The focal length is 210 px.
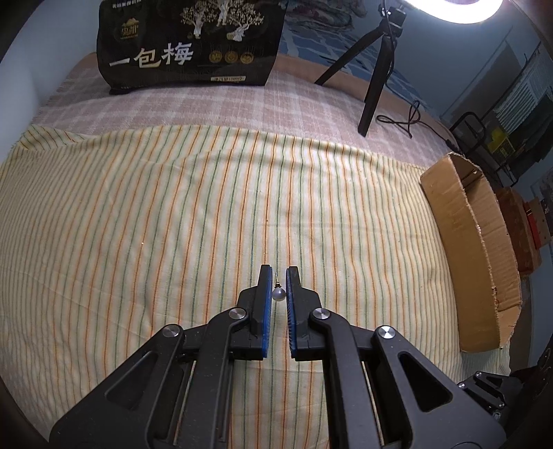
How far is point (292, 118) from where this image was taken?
23.4 centimetres

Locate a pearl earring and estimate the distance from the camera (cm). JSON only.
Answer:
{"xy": [278, 294], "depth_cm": 11.2}

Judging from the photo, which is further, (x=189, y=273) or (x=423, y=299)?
(x=423, y=299)

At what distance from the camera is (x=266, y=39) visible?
19.5cm

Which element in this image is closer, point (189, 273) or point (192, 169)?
point (189, 273)

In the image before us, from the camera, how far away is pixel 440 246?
20.8 centimetres

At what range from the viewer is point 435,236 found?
21.1cm

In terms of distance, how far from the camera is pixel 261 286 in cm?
9.8

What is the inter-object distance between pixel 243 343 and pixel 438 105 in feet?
7.57

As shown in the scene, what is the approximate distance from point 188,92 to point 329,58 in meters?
0.44

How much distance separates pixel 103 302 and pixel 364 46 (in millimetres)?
410

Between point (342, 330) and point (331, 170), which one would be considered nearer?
point (342, 330)

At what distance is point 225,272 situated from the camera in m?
0.14

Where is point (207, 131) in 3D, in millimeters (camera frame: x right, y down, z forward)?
(-67, -84, 186)

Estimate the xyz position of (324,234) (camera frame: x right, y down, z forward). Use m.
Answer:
(0.039, 0.013, 0.172)

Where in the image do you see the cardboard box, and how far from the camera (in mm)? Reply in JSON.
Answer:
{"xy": [459, 221], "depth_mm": 179}

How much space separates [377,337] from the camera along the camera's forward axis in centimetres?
6.2

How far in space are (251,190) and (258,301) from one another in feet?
0.34

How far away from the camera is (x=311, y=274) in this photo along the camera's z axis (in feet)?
0.51

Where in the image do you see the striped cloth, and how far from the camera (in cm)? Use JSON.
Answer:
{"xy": [172, 214], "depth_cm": 14.6}
